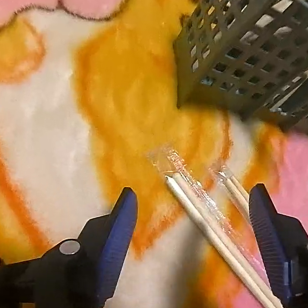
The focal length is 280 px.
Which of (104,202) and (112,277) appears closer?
(112,277)

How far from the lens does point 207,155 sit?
0.607ft

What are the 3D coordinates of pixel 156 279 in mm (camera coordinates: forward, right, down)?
(139, 0, 68)

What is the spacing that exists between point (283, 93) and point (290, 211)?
0.093m

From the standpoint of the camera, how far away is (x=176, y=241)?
152 mm

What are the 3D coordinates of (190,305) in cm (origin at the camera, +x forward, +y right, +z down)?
(13.9, 1.8, 8.6)

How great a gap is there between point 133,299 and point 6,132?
11.0cm

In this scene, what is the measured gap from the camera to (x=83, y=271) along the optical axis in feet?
0.251

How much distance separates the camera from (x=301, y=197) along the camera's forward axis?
0.208 meters

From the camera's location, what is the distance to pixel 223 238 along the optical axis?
16.1cm

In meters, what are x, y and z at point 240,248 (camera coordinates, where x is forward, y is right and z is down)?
(0.165, 0.053, 0.061)

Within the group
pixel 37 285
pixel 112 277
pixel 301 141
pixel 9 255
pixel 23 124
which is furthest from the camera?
pixel 301 141

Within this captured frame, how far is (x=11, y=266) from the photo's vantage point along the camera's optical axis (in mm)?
78

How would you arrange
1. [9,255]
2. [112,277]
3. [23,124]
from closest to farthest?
[112,277] < [9,255] < [23,124]

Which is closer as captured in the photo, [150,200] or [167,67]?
[150,200]

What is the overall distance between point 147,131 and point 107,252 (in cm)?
10.1

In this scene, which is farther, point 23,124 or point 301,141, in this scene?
point 301,141

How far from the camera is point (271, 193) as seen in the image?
0.641 ft

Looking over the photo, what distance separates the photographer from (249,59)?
16.1 centimetres

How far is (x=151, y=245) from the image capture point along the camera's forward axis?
146 millimetres

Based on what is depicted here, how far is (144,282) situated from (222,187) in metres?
0.081

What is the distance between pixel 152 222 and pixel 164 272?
0.029 meters

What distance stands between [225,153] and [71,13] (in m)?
0.156
